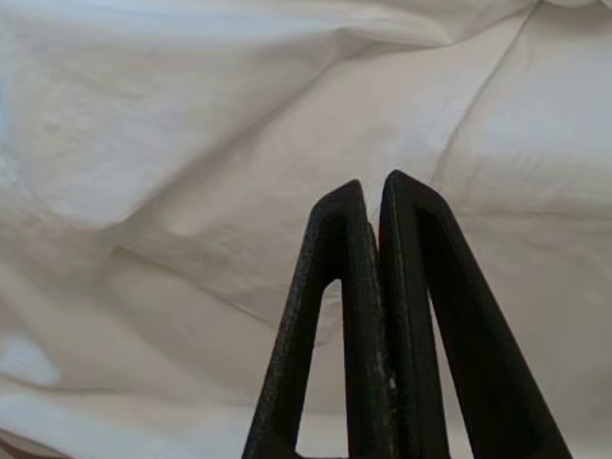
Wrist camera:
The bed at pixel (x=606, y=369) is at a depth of 46.0cm.
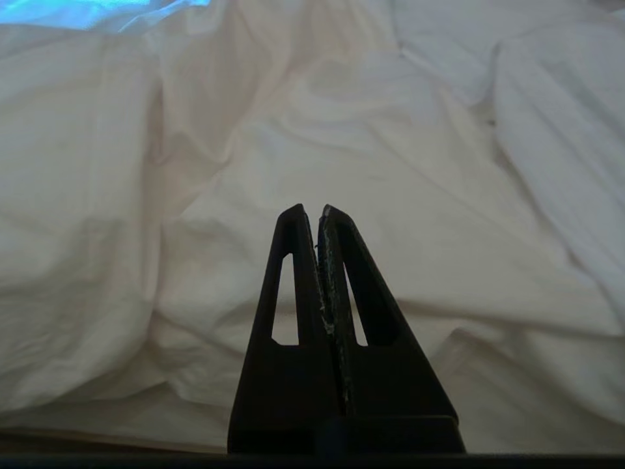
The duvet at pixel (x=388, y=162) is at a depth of 29.1cm.
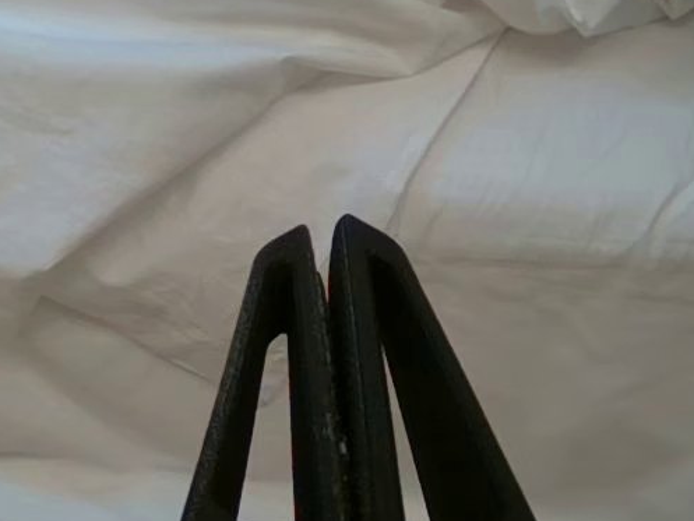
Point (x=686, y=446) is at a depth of 46.9cm.
